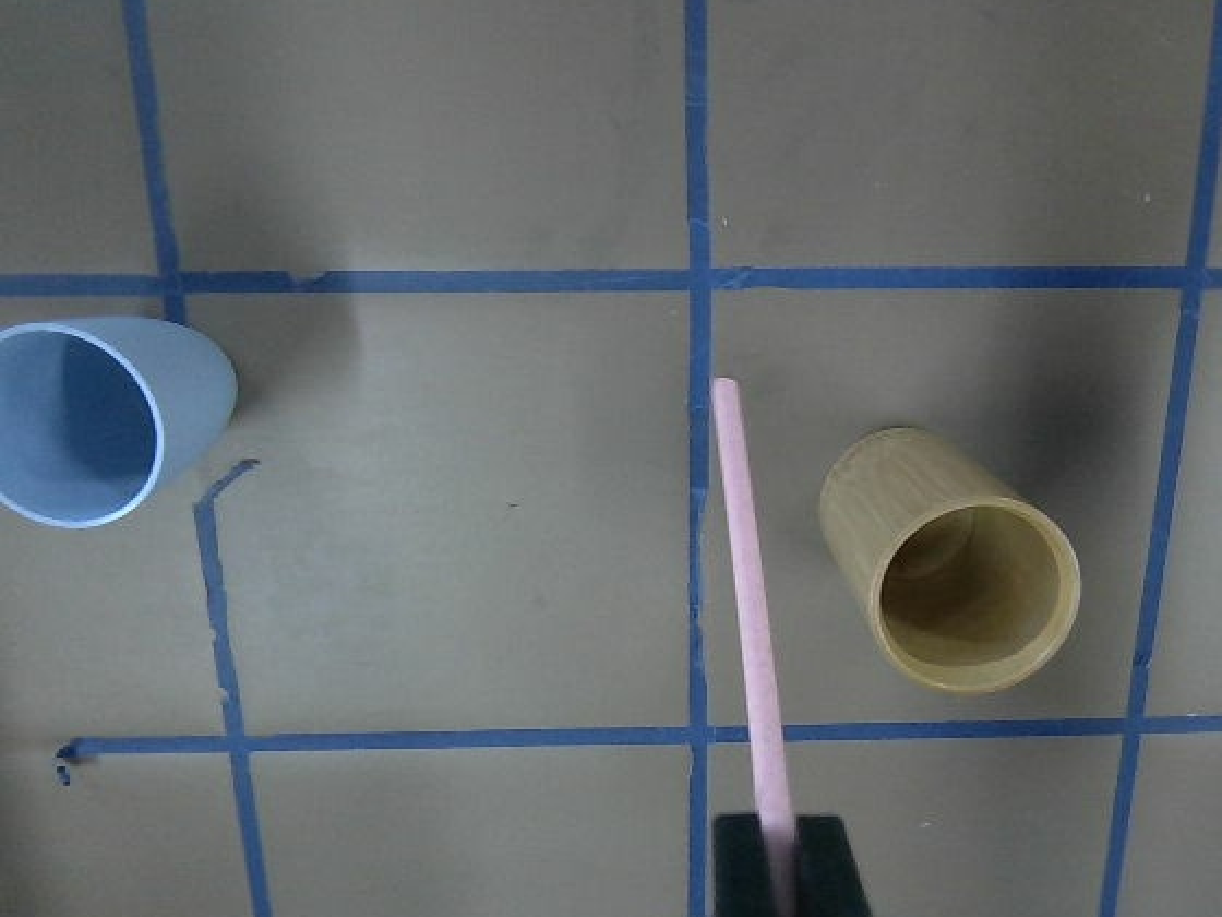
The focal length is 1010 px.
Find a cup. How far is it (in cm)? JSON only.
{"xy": [114, 402], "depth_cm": 46.6}
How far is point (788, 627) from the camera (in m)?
0.529
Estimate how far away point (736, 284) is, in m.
0.478
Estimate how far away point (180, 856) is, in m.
0.556
